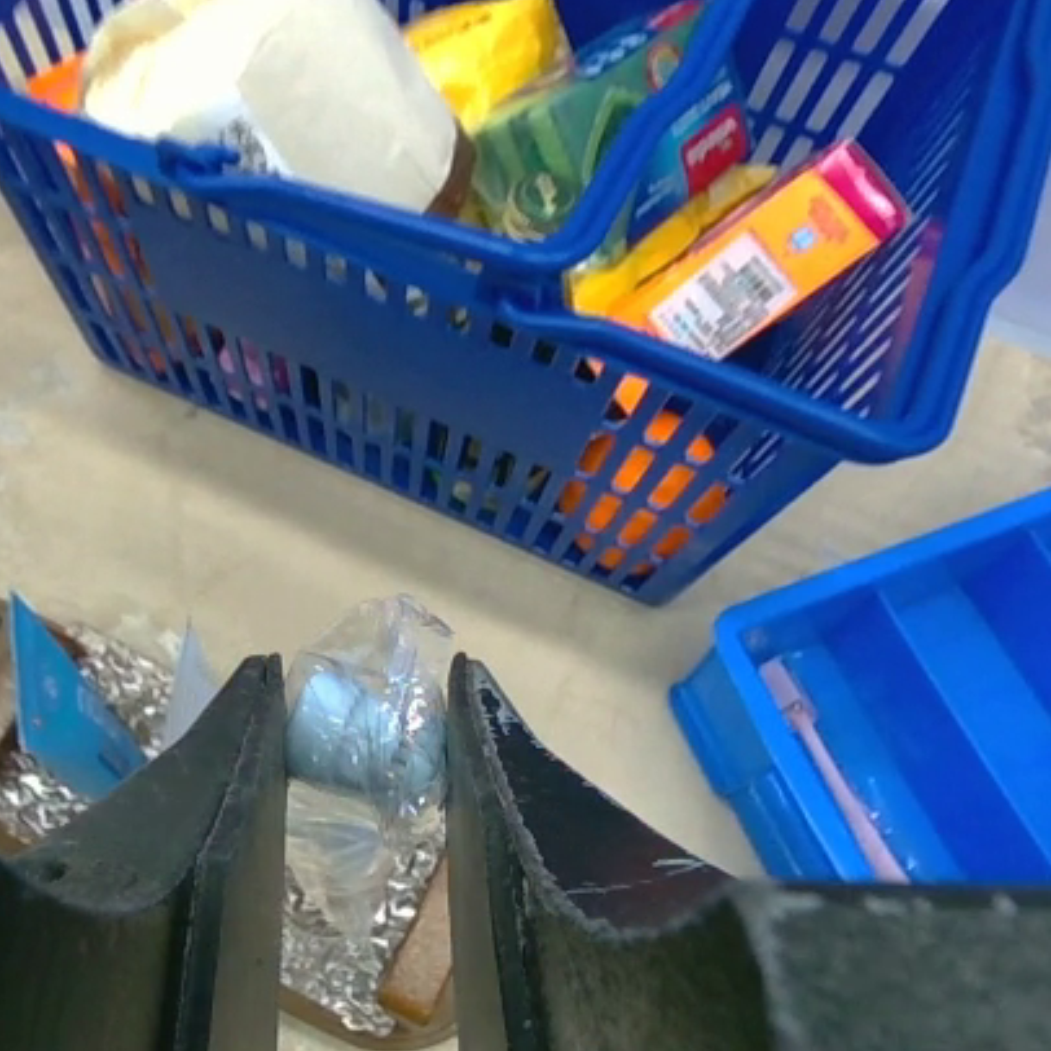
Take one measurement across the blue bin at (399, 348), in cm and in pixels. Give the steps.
Actual size ≈ 38.8 cm
Edges: (42, 262), (1018, 262)
Size in pixels = 1018 - 42 = 976 px
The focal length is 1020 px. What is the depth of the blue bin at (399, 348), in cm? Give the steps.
Depth = focal length × actual size / size in pixels = 1020 × 38.8 / 976 = 40.5 cm
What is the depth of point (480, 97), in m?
0.471
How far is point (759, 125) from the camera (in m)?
0.515
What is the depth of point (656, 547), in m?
0.440
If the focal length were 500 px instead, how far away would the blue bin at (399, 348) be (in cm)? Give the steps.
Depth = focal length × actual size / size in pixels = 500 × 38.8 / 976 = 19.9 cm
